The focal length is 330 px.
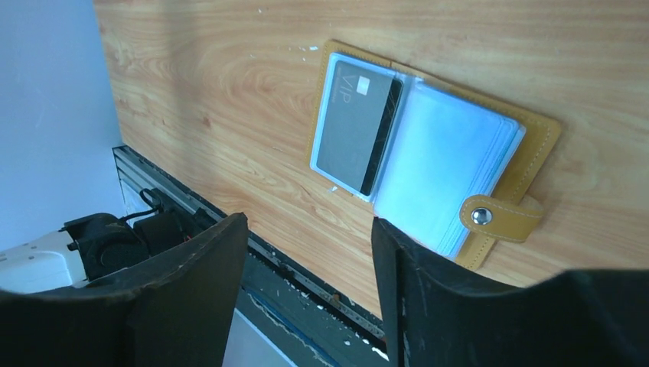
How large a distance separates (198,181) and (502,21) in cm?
40.2

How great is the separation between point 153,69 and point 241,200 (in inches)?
9.42

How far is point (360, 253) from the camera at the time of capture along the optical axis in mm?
277

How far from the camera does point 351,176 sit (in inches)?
9.75

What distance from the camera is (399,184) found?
21.7 cm

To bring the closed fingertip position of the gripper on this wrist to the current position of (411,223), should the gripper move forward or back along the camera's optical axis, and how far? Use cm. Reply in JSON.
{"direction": "forward", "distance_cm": 6.8}

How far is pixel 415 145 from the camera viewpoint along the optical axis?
0.200 m

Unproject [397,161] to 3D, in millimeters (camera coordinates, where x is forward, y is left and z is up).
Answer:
(213, -50, 13)

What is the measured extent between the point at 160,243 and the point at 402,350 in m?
0.467

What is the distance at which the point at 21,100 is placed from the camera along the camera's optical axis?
22.40 inches

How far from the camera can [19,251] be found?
1.273ft

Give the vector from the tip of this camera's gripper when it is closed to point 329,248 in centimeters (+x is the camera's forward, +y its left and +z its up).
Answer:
(15.4, -1.4, -4.4)

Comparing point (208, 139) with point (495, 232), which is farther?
point (208, 139)

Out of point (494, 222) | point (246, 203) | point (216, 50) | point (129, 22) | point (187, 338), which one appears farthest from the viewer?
point (129, 22)

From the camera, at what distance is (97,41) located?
0.606m

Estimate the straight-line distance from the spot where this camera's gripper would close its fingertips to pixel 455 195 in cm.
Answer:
9.4

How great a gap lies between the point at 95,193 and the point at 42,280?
1.239ft

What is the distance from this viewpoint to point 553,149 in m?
0.163

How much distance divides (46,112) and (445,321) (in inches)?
30.32

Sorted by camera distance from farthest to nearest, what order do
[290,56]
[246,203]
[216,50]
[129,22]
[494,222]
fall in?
[129,22] → [246,203] → [216,50] → [290,56] → [494,222]

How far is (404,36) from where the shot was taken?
0.654 ft

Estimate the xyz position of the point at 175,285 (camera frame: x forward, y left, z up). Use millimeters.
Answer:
(81, 36, -26)

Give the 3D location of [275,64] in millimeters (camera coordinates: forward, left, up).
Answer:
(285, 40, 102)

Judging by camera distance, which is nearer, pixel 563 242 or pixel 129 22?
pixel 563 242

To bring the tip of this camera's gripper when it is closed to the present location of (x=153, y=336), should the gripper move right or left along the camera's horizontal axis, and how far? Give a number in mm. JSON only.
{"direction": "left", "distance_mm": 30}
